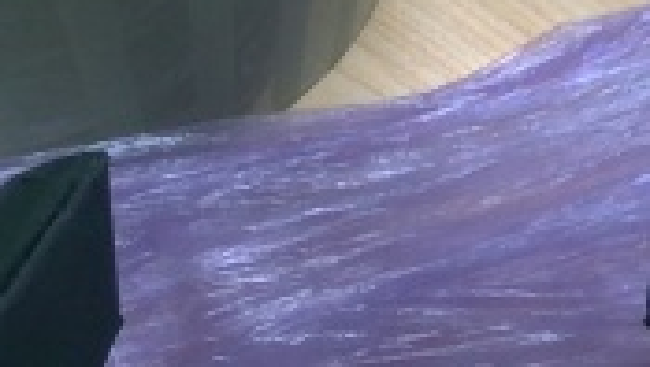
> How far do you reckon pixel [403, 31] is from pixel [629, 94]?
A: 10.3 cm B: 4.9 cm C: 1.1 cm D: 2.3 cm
B
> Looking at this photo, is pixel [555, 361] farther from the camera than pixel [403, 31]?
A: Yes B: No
B
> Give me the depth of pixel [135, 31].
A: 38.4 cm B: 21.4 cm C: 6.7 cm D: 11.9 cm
D
